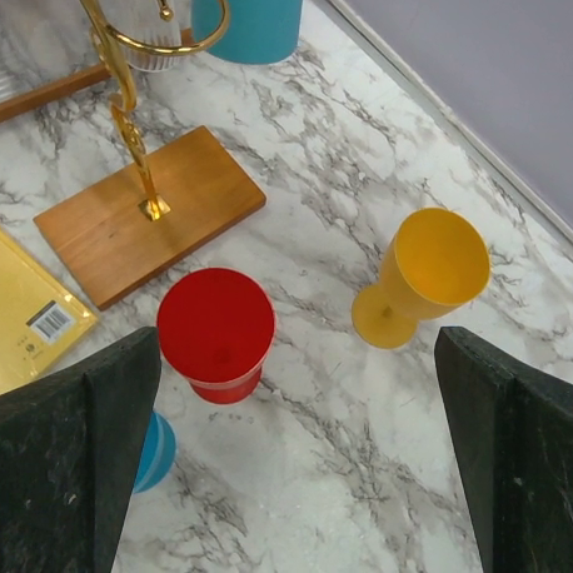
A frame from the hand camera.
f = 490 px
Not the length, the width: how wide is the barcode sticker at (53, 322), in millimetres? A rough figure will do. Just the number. 32
